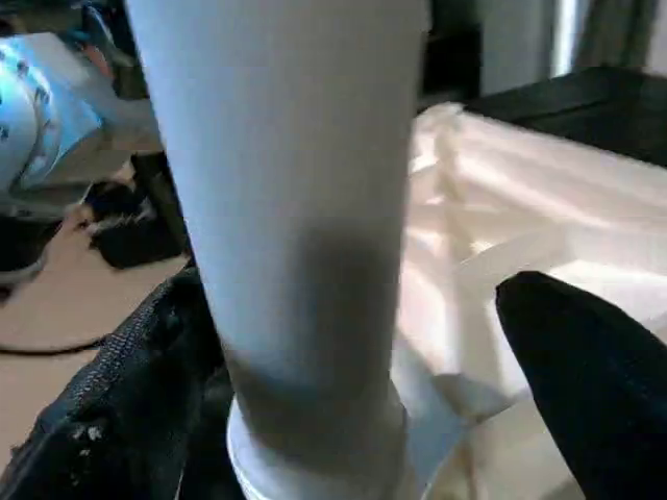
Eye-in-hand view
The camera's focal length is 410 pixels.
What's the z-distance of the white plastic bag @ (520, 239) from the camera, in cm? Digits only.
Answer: 37.8
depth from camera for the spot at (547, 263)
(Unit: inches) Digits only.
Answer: 13.7
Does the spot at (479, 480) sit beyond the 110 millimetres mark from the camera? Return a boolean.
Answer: true
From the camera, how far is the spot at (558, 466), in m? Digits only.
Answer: 0.191
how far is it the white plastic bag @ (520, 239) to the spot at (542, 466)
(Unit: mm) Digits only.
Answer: 231
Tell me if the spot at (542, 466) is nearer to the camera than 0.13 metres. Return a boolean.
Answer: false
